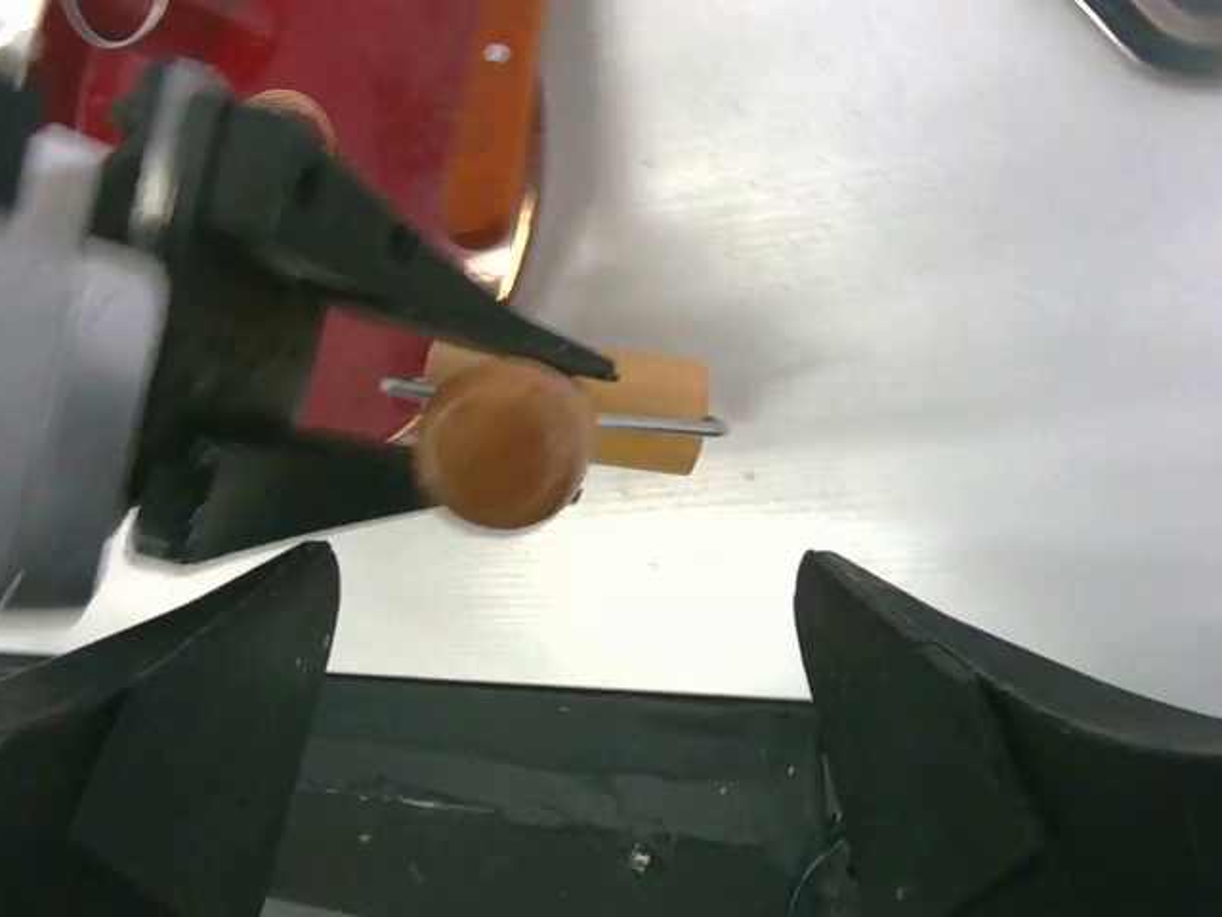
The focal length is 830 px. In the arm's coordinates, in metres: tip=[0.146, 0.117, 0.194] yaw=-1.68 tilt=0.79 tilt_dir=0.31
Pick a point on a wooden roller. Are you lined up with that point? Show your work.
Wooden roller: at (661, 386)
Spot straight below the gripper: (756, 428)
Error right in the picture ≈ -0.012 m
Error up in the picture ≈ 0.023 m
Picture right, in the arm's axes = (cos(yaw), sin(yaw)) = (cos(-1.68), sin(-1.68)) = (-0.109, -0.994)
Picture up, in the arm's axes = (-sin(yaw), cos(yaw)) = (0.994, -0.109)
Move = error right * picture right + error up * picture up = -0.012 * (-0.109, -0.994) + 0.023 * (0.994, -0.109) = (0.024, 0.009) m
Target = tip + move = (0.146, 0.117) + (0.024, 0.009) = (0.170, 0.126) m
Distance to move = sqrt(0.024^2 + 0.009^2) = 0.026 m
Lined up (within 0.02 m)? 0.026 >= 0.02, so no
